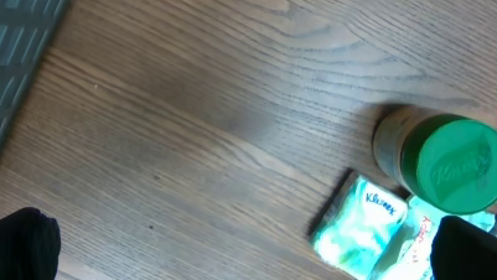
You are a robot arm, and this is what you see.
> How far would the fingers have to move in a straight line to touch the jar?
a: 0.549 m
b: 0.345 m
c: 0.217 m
c: 0.217 m
